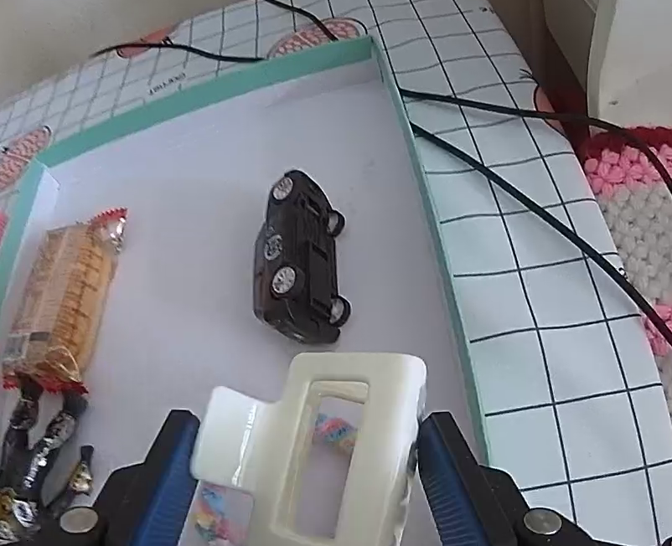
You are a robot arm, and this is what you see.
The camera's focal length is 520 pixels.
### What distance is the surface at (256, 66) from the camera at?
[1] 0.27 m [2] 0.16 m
[1]

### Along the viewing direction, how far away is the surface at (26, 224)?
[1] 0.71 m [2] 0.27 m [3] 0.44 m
[2]

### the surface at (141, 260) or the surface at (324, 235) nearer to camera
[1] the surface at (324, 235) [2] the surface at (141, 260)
[1]

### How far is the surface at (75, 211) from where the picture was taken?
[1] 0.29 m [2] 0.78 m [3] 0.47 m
[1]

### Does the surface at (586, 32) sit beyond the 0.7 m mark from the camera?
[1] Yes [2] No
[2]

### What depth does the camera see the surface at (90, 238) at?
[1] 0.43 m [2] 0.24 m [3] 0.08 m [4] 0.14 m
[2]

